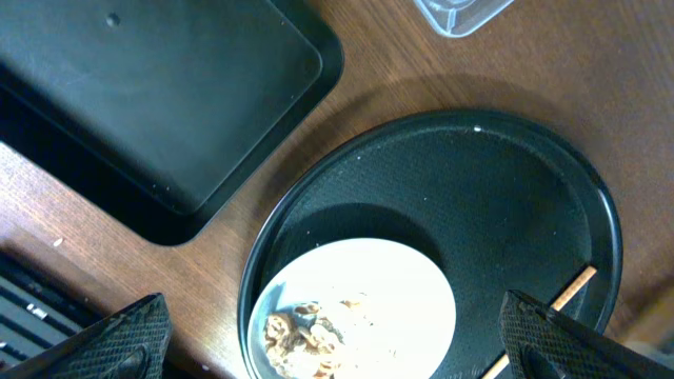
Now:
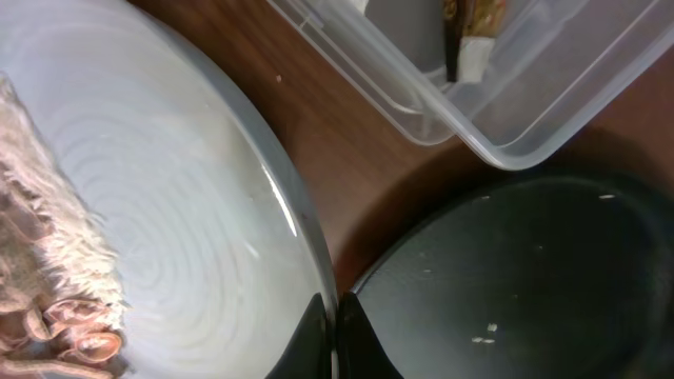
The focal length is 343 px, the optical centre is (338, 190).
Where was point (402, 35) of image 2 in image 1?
out of view
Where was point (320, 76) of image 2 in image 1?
out of view
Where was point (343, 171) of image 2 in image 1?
[373, 58]
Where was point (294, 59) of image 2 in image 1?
out of view
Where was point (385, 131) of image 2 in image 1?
[415, 25]
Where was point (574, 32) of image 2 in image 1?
out of view
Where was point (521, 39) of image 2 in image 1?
out of view
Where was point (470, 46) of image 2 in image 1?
out of view
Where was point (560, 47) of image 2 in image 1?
out of view
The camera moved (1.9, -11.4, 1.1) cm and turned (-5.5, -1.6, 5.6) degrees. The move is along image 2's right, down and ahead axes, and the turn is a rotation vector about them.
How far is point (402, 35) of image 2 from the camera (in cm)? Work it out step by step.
In image 1: out of view, so can't triangulate
Depth ≈ 20.9 cm
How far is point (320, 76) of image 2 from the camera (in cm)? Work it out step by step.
In image 1: out of view, so can't triangulate
Depth ≈ 21.5 cm
